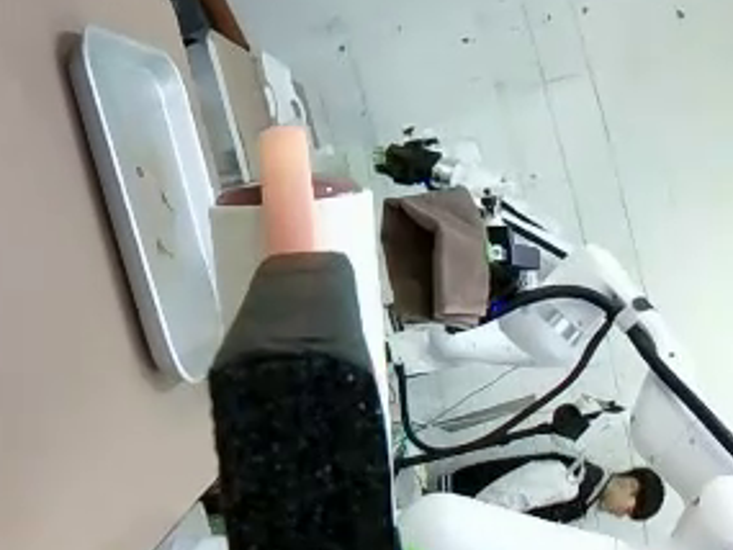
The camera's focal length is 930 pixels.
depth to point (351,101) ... 13ft
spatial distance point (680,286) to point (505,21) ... 4ft
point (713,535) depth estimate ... 3ft
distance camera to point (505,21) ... 12ft
